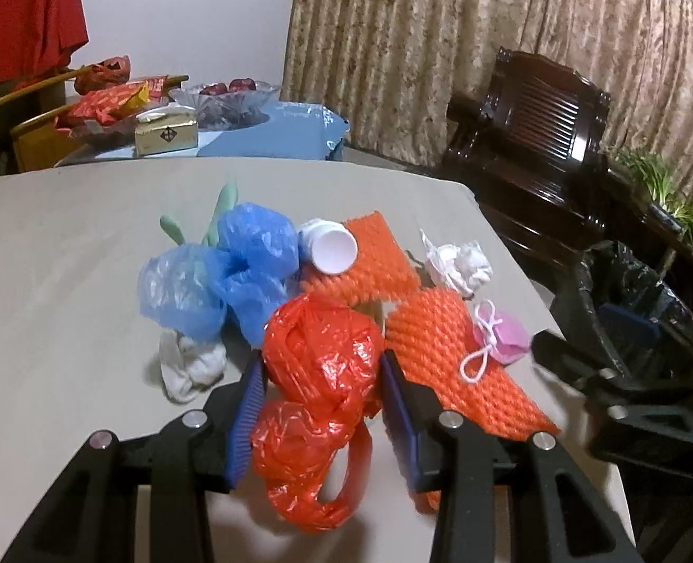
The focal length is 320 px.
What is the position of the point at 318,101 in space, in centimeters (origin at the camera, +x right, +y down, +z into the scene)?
(-19.3, -136.4, 218.3)

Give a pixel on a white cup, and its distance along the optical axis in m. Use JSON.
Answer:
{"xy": [332, 252], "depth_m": 0.182}

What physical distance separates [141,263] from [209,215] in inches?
4.07

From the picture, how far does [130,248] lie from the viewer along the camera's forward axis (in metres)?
0.275

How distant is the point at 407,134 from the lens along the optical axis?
2.045 meters

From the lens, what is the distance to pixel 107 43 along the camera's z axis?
3.036ft

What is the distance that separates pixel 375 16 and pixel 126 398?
7.891 ft

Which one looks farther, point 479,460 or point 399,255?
point 399,255

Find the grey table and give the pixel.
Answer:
[31, 304]

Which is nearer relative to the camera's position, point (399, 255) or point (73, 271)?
point (399, 255)

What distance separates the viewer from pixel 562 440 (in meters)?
0.182

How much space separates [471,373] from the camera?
0.586 feet

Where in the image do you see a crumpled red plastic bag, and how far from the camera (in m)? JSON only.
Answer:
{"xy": [316, 425], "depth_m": 0.095}

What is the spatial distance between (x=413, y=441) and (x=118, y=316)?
0.788 ft

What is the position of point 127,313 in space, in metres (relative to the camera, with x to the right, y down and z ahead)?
(-0.173, 0.025, 0.215)

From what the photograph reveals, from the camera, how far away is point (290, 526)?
0.425ft

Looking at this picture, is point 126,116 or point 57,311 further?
point 126,116

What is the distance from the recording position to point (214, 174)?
422 millimetres

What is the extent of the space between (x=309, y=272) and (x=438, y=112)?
2.107m

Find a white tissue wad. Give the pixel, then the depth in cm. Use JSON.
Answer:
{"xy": [195, 367], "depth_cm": 17.0}

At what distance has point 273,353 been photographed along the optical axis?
0.107 m
